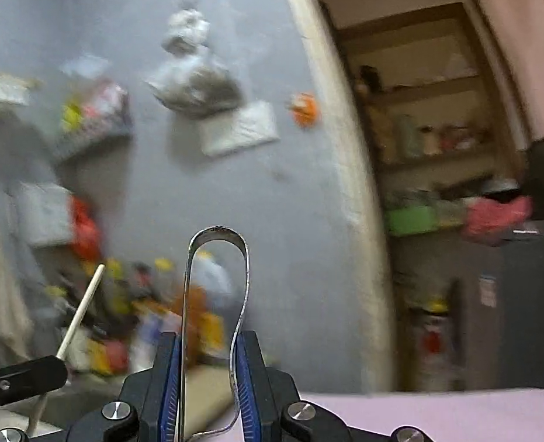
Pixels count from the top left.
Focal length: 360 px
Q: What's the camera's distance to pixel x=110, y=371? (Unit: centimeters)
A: 67.9 cm.
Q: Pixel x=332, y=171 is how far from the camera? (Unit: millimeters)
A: 722 mm.
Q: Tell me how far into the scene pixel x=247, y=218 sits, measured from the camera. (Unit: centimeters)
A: 78.5 cm.
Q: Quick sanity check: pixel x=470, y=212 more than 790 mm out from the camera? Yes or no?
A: Yes.
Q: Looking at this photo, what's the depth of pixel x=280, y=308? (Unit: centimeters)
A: 76.2 cm.
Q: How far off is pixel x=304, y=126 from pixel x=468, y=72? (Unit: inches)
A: 61.1 in.
